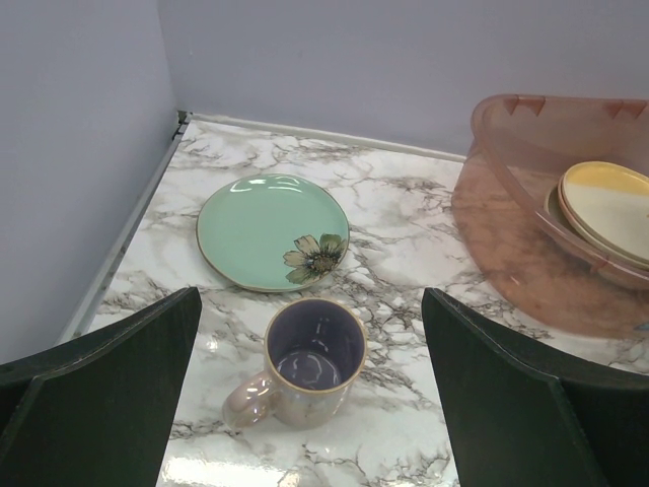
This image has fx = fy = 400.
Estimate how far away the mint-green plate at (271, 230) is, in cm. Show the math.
Actual size ≈ 19.6 cm
Edge pixels: (197, 233), (348, 233)
Size in pixels = 348 - 197 = 151 px
Depth = focal length · actual size / size in pixels = 400 · 19.6 / 151 = 51.9 cm
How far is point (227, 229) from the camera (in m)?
0.521
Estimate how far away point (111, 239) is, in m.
0.522
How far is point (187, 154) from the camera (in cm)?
61.7
